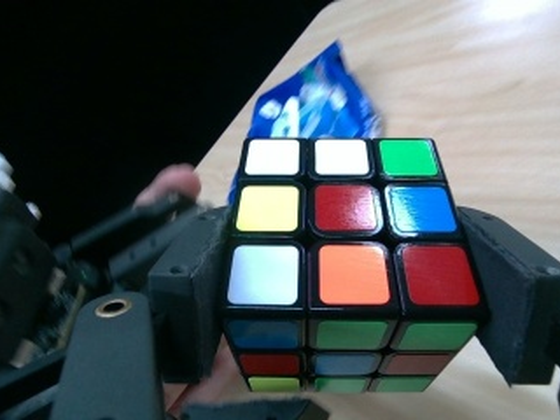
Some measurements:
For the point at <30, 272> versus the point at <179, 130>, closer to the camera is the point at <30, 272>.
Looking through the camera, the point at <282, 86> is about 39 centimeters away.
Relative to the camera, the point at <517, 350> sits at a depth of 7 centimeters.
The depth at the point at <387, 128> is 31 centimeters.
